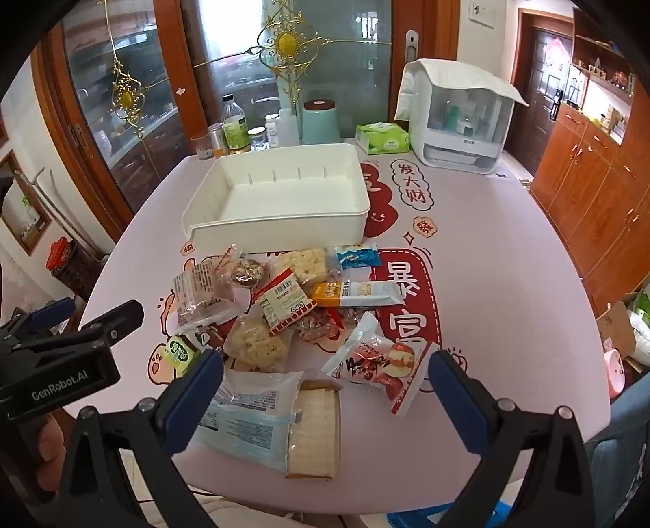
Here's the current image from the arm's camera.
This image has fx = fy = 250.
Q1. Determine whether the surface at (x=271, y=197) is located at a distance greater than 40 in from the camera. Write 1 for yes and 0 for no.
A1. 0

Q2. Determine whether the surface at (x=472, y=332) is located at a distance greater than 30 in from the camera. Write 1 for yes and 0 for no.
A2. 0

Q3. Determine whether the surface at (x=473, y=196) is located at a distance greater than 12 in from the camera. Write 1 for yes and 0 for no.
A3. 1

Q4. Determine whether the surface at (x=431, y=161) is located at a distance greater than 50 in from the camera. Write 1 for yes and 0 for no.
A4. 0

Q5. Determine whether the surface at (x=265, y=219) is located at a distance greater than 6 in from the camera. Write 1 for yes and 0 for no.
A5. 1

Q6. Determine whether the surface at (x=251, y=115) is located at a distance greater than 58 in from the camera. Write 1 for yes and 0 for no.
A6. 0

